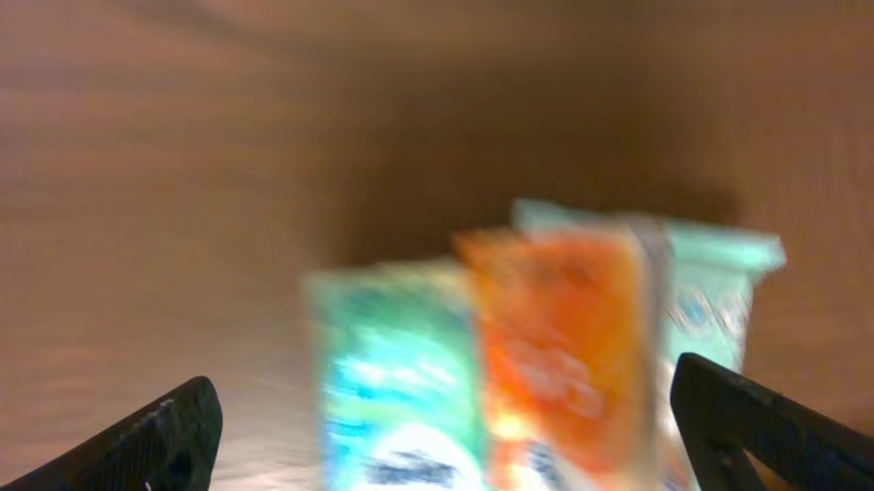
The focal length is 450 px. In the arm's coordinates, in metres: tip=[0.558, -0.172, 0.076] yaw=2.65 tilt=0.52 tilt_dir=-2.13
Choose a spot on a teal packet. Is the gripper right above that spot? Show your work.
Teal packet: pixel (396, 382)
Going straight down, the gripper lands at: (426, 363)
Offset right in the image: about -0.010 m
Offset up in the image: about -0.005 m
Image right, in the arm's axes = (cos(yaw), sin(yaw)) = (cos(2.65), sin(2.65)) = (-0.882, 0.472)
Image up, in the arm's axes = (-sin(yaw), cos(yaw)) = (-0.472, -0.882)
Move = offset right * image right + offset up * image up = -0.010 * (-0.882, 0.472) + (-0.005) * (-0.472, -0.882) = (0.011, 0.000) m
Target = tip + move = (0.558, -0.172) + (0.011, 0.000) = (0.569, -0.172) m
Distance to move = sqrt(0.011^2 + 0.000^2) = 0.011 m
Lined up (within 0.02 m)? 0.011 < 0.02, so yes
